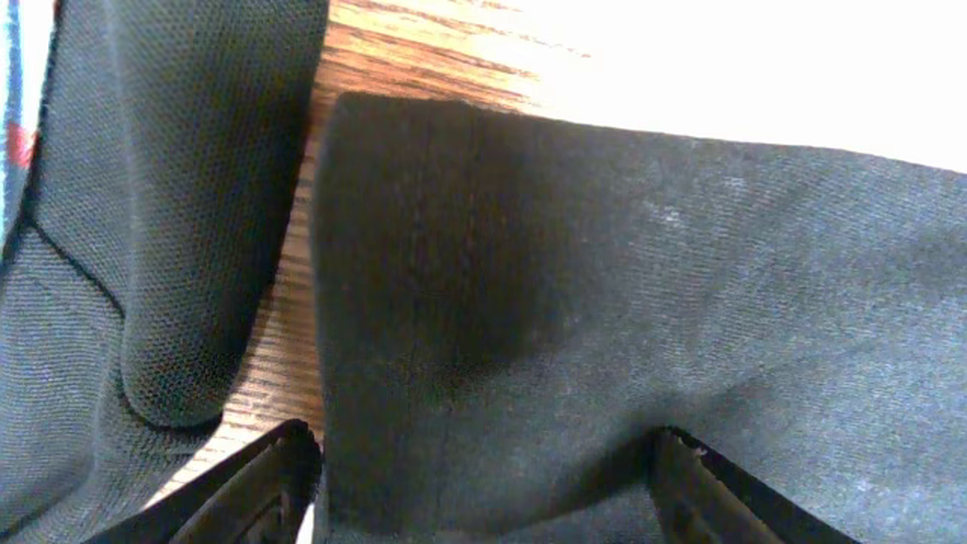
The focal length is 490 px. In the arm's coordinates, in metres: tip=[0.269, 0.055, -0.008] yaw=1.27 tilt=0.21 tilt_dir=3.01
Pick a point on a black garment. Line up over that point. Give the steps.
Black garment: at (593, 284)
Going straight down, the gripper lands at: (481, 436)
Offset right in the picture ≈ 0.021 m
Offset up in the picture ≈ 0.032 m
Picture right, in the arm's axes = (cos(yaw), sin(yaw)) = (cos(1.27), sin(1.27)) = (0.296, 0.955)
Picture up, in the arm's axes = (-sin(yaw), cos(yaw)) = (-0.955, 0.296)
Move = offset right × picture right + offset up × picture up = 0.021 × (0.296, 0.955) + 0.032 × (-0.955, 0.296) = (-0.024, 0.030) m
Goal = tip + move = (0.269, 0.055) + (-0.024, 0.030) = (0.245, 0.085) m
Distance to move = √((-0.024)² + 0.030²) = 0.038 m
Lined up to begin with (within 0.02 m)? 0.038 ≥ 0.02, so no
